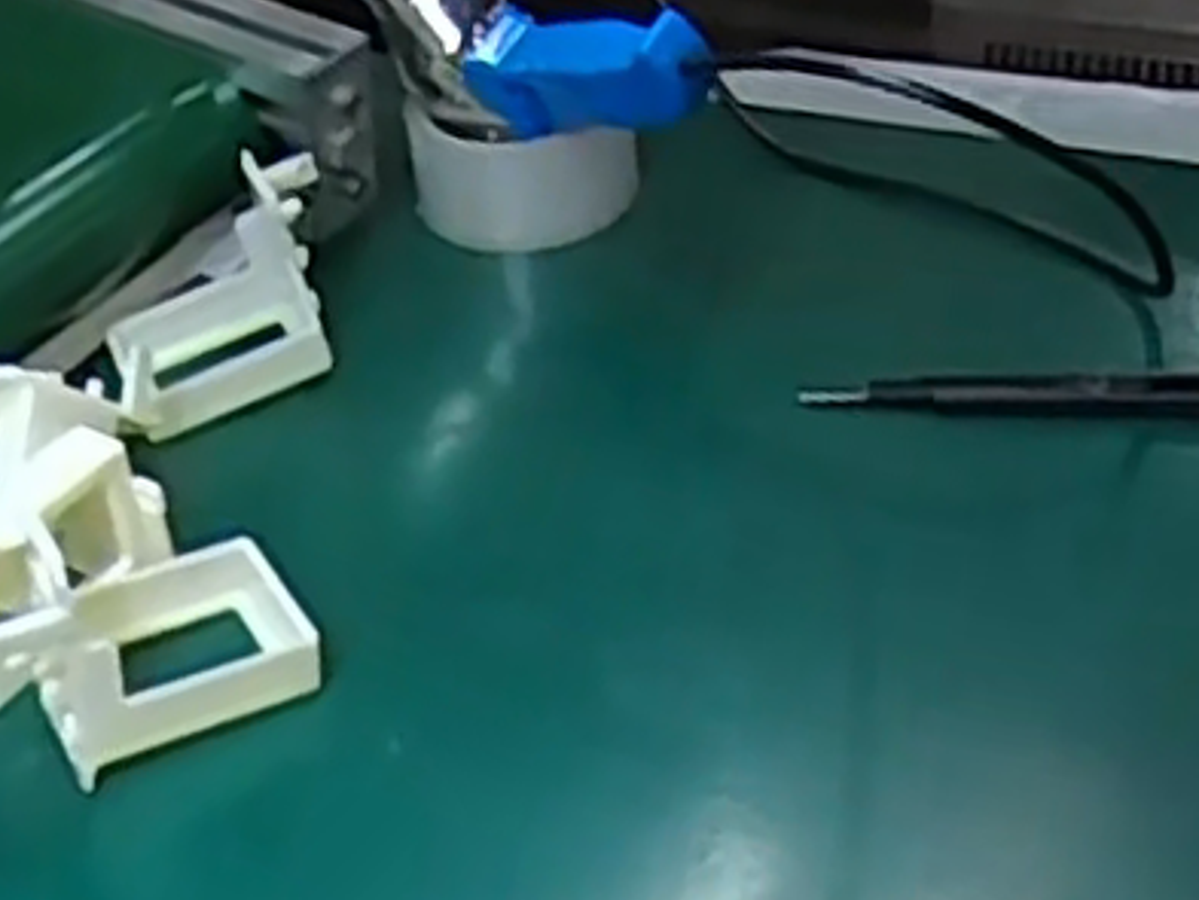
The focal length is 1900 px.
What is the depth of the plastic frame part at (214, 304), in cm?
69.3
